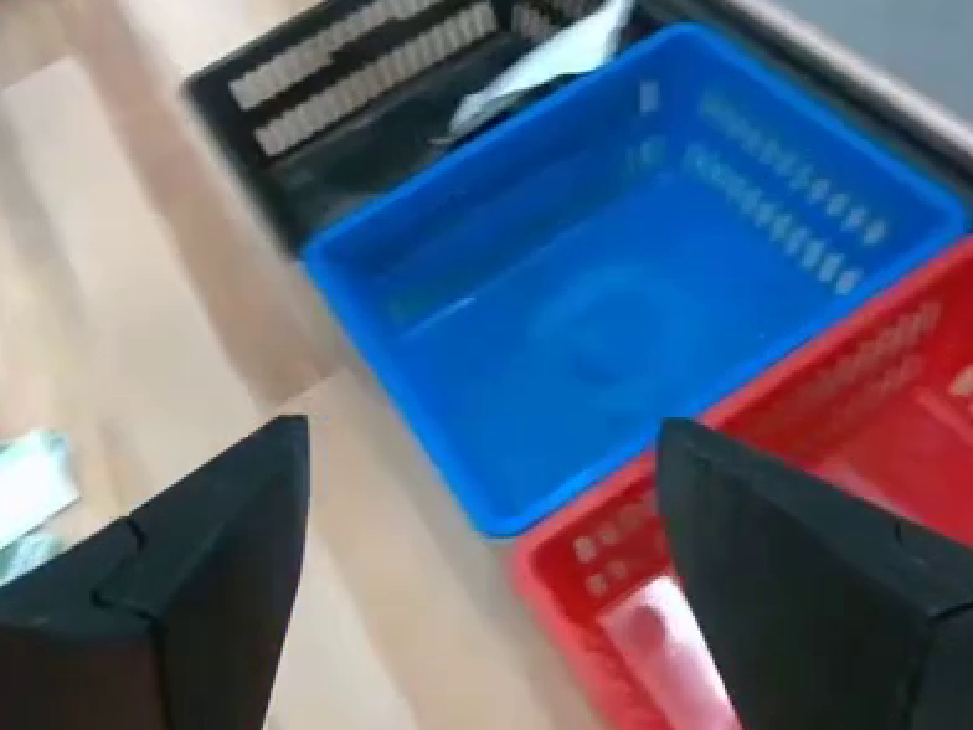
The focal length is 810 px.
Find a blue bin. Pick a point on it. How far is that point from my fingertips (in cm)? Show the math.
Where the fingertips would meet: pixel (486, 445), depth ≈ 10.9 cm
Blue bin: pixel (619, 254), depth ≈ 28.8 cm
Forward = object depth − fingertip depth = 28.8 − 10.9 = 17.9 cm
Right of the fingertips ≈ 6.5 cm
Down from the fingertips ≈ -3.8 cm
Distance = √(forward² + right² + down²) = √(17.9² + 6.5² + (-3.8)²) = 19.4 cm
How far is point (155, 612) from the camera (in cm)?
5.8
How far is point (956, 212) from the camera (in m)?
0.207
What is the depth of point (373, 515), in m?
0.260
